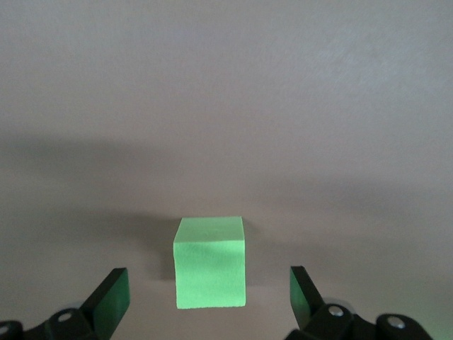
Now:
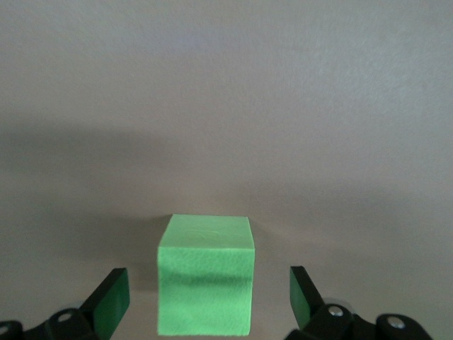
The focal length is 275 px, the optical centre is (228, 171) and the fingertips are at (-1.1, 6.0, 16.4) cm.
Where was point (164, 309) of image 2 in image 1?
[181, 289]
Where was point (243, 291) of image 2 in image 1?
[238, 272]
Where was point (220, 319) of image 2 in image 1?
[222, 294]
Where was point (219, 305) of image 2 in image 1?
[221, 284]
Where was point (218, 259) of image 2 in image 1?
[218, 249]
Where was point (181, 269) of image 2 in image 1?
[191, 258]
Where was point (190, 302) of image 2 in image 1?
[199, 282]
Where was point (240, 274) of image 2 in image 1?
[235, 259]
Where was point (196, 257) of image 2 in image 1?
[201, 249]
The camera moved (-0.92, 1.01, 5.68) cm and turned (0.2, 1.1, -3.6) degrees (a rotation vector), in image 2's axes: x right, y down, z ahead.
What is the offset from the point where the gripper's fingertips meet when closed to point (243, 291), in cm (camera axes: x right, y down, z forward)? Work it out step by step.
Match in image 1: (238, 272)
Lens distortion: small
With the camera's turn undone = (238, 272) rotated by (-0.2, -1.1, 3.6) degrees = (226, 273)
Shift in y = 273 − 291 = -18 px
Pixels from centre = 273 − 171 = 102 px
Depth = (focal length × move down − pixels from centre × move ahead) / shift = (275 × 1.01 − 102 × 5.68) / (-18) = (277.75 − 579.36) / (-18) = -301.61 / (-18) = 16.8 cm
Right of the camera = (x − centre x) × depth / focal length = (243 − 228) × 16.8 / 275 = 0.9 cm
Down from the camera = (y − centre y) × depth / focal length = (291 − 171) × 16.8 / 275 = 7.3 cm
From the fingertips = (right, down, depth) − fingertips = (0.9, 7.3, 16.8) − (-1.1, 6.0, 16.4) = (2.0, 1.3, 0.4) cm
Would the fingertips close on that exact spot? maybe
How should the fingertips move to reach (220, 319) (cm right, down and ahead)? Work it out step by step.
Match in image 1: (222, 294)
Lens distortion: small
With the camera's turn undone = (222, 294) rotated by (-0.2, -1.1, 3.6) degrees = (209, 294)
Shift in y = 294 − 319 = -25 px
Pixels from centre = 294 − 171 = 123 px
Depth = (focal length × move down − pixels from centre × move ahead) / shift = (275 × 1.01 − 123 × 5.68) / (-25) = (277.75 − 698.64) / (-25) = -420.89 / (-25) = 16.8 cm
Right of the camera = (x − centre x) × depth / focal length = (220 − 228) × 16.8 / 275 = -0.5 cm
Down from the camera = (y − centre y) × depth / focal length = (319 − 171) × 16.8 / 275 = 9.0 cm
From the fingertips = (right, down, depth) − fingertips = (-0.5, 9.0, 16.8) − (-1.1, 6.0, 16.4) = (0.6, 3.0, 0.4) cm
Would the fingertips close on that exact spot? no
